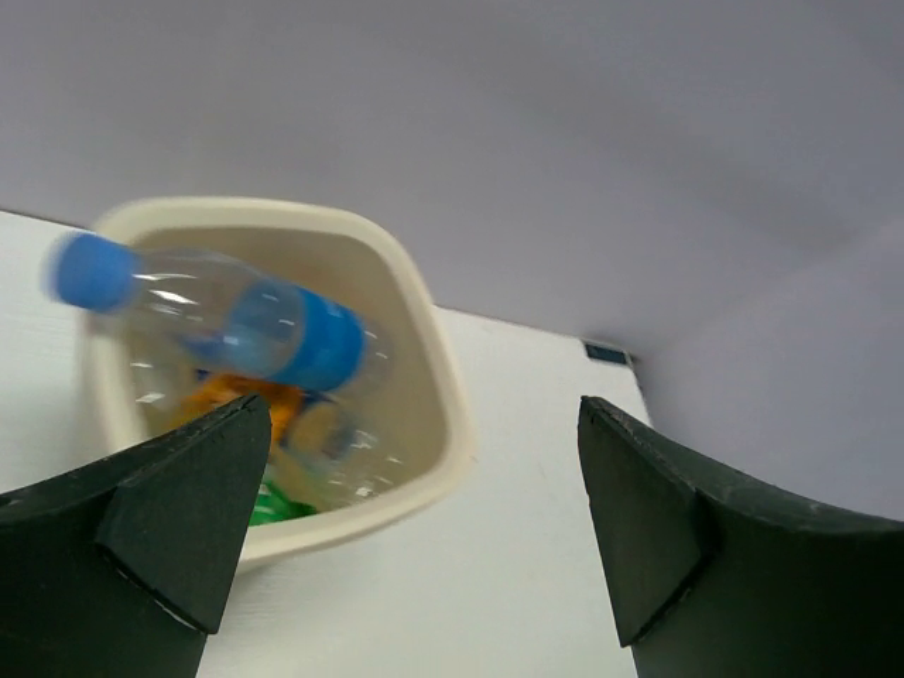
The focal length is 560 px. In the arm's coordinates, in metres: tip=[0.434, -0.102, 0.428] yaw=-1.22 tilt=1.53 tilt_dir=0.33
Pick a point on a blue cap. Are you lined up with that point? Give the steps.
Blue cap: at (95, 267)
Spot straight below the gripper: (141, 627)
Error right in the image ≈ -0.098 m
Error up in the image ≈ 0.088 m
Image right, in the arm's axes = (cos(yaw), sin(yaw)) = (cos(-1.22), sin(-1.22)) = (0.344, -0.939)
Image up, in the arm's axes = (-sin(yaw), cos(yaw)) = (0.939, 0.344)
Move = error right × image right + error up × image up = -0.098 × (0.344, -0.939) + 0.088 × (0.939, 0.344) = (0.049, 0.122) m
New position = tip + move = (0.434, -0.102) + (0.049, 0.122) = (0.483, 0.020) m
Length of the move = √(0.049² + 0.122²) = 0.131 m
Lined up (within 0.02 m)? 0.131 ≥ 0.02, so no
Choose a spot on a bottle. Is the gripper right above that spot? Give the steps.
Bottle: at (243, 321)
Spot straight below the gripper: (141, 627)
Error right in the image ≈ -0.026 m, after correcting for the viewing angle (in raw pixels, the point is right of the landing spot)
Error up in the image ≈ 0.124 m
Image right, in the arm's axes = (cos(yaw), sin(yaw)) = (cos(-1.22), sin(-1.22)) = (0.344, -0.939)
Image up, in the arm's axes = (-sin(yaw), cos(yaw)) = (0.939, 0.344)
Move = error right × image right + error up × image up = -0.026 × (0.344, -0.939) + 0.124 × (0.939, 0.344) = (0.107, 0.067) m
New position = tip + move = (0.434, -0.102) + (0.107, 0.067) = (0.541, -0.035) m
Length of the move = √(0.107² + 0.067²) = 0.126 m
Lined up (within 0.02 m)? 0.126 ≥ 0.02, so no
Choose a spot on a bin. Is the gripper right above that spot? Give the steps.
Bin: at (328, 250)
Spot straight below the gripper: (141, 627)
Error right in the image ≈ 0.014 m
Error up in the image ≈ 0.202 m
Image right, in the arm's axes = (cos(yaw), sin(yaw)) = (cos(-1.22), sin(-1.22)) = (0.344, -0.939)
Image up, in the arm's axes = (-sin(yaw), cos(yaw)) = (0.939, 0.344)
Move = error right × image right + error up × image up = 0.014 × (0.344, -0.939) + 0.202 × (0.939, 0.344) = (0.194, 0.056) m
New position = tip + move = (0.434, -0.102) + (0.194, 0.056) = (0.628, -0.046) m
Length of the move = √(0.194² + 0.056²) = 0.202 m
Lined up (within 0.02 m)? 0.202 ≥ 0.02, so no
